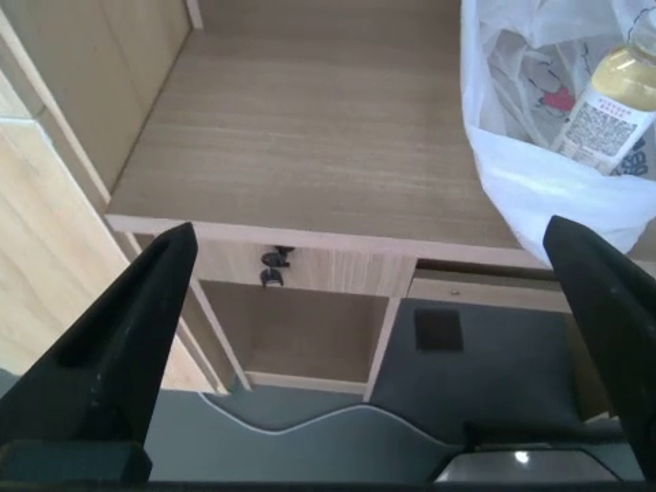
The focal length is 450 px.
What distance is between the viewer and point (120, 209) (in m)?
0.43

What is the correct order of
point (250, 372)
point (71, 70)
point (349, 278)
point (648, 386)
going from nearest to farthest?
1. point (648, 386)
2. point (71, 70)
3. point (349, 278)
4. point (250, 372)

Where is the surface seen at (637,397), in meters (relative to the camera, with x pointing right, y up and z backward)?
(0.062, -0.030, -0.089)

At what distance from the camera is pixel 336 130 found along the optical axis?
19.75 inches

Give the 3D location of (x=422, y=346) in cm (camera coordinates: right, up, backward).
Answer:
(23.0, -24.6, -109.0)

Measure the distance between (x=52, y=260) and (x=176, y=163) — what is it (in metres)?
0.21

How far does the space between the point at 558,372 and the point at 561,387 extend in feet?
0.12

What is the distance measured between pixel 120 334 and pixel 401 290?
466 millimetres

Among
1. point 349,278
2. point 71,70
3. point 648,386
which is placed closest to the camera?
point 648,386

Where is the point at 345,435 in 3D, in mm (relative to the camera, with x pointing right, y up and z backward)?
(37, -417, -977)

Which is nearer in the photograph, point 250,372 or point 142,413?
point 142,413

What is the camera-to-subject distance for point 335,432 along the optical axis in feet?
3.21

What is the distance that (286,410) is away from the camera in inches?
39.48

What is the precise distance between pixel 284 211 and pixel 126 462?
0.38 metres

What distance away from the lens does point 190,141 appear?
0.48 m

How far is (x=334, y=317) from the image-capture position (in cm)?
100.0

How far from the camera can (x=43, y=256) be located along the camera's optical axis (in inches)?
20.40

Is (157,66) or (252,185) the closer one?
(252,185)

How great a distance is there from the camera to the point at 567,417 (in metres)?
1.00

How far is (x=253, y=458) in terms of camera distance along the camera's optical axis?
0.95 meters

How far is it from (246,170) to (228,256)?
0.308 feet

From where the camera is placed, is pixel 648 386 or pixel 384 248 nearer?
pixel 648 386

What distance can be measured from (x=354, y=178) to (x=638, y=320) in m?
0.39
